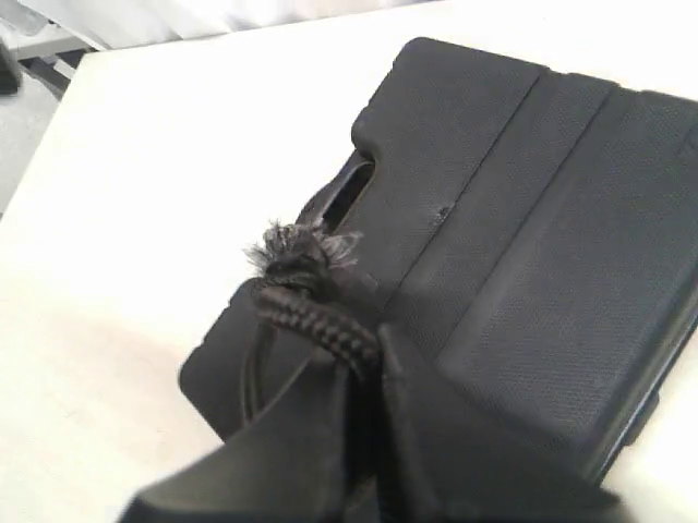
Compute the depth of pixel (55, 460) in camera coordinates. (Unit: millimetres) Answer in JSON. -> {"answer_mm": 449}
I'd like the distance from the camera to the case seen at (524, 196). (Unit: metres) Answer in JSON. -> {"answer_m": 0.263}
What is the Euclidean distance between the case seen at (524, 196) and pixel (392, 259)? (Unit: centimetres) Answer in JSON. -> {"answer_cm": 7.4}
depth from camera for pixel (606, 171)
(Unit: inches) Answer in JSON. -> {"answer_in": 9.8}
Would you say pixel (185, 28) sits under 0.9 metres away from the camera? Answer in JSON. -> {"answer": true}
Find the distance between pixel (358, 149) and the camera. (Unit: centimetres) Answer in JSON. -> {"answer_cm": 34.1}
